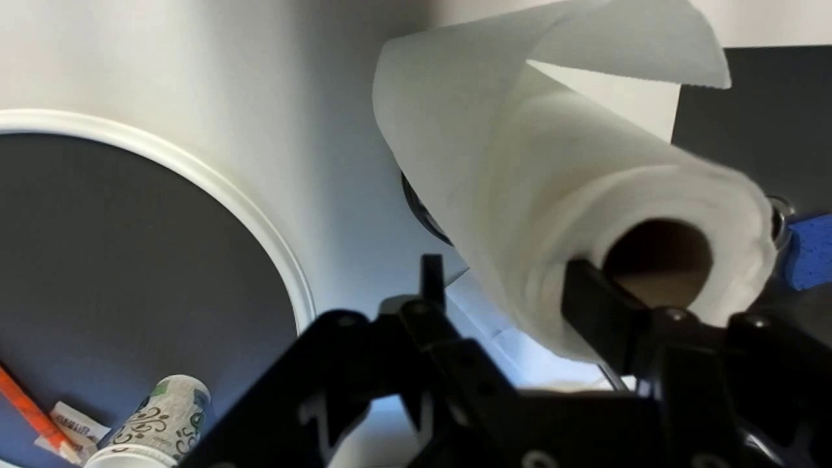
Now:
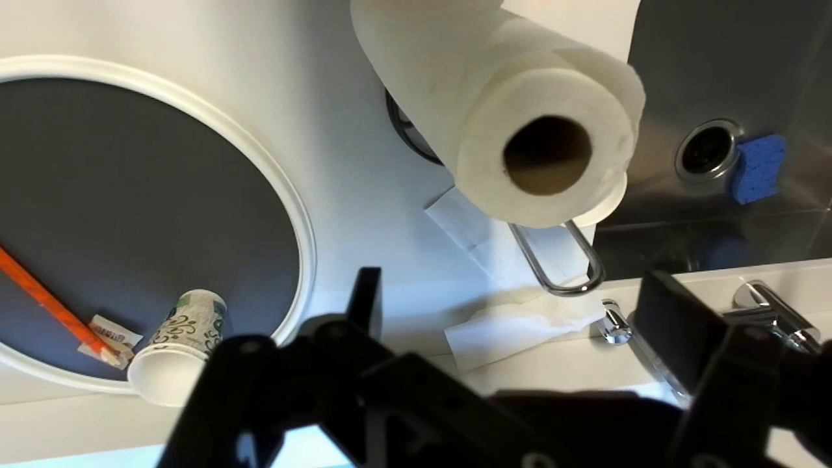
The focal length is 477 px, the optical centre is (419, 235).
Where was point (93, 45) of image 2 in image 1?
[85, 99]
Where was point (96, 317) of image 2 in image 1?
[59, 404]
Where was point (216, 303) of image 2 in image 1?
[197, 392]
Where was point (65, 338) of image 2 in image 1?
[21, 429]
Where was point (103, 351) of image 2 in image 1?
[62, 445]
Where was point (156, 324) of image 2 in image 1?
[125, 416]
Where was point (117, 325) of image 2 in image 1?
[82, 415]
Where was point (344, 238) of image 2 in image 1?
hidden
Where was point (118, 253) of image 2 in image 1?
[91, 330]
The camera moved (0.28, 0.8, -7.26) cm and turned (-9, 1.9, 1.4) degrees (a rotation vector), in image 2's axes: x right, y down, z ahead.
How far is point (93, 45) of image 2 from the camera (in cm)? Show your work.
In image 1: (85, 99)
Lens distortion: small
Without the rotation = (85, 99) rotated by (9, -1.9, -1.4) degrees = (35, 18)
Disparity in x = 35 - 93 = -58 px
Pixels from centre = 35 - 419 = -384 px
Depth = (focal length × move right - pixels from centre × move ahead) / disparity = (477 × 0.28 - (-384) × (-7.26)) / (-58) = (133.56 - 2787.84) / (-58) = -2654.28 / (-58) = 45.8 cm
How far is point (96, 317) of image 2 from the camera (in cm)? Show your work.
In image 1: (59, 404)
Lens distortion: small
Without the rotation = (59, 404) rotated by (9, -1.9, -1.4) degrees = (53, 335)
Disparity in x = 53 - 96 = -43 px
Pixels from centre = 53 - 419 = -366 px
Depth = (focal length × move right - pixels from centre × move ahead) / disparity = (477 × 0.28 - (-366) × (-7.26)) / (-43) = (133.56 - 2657.16) / (-43) = -2523.6 / (-43) = 58.7 cm
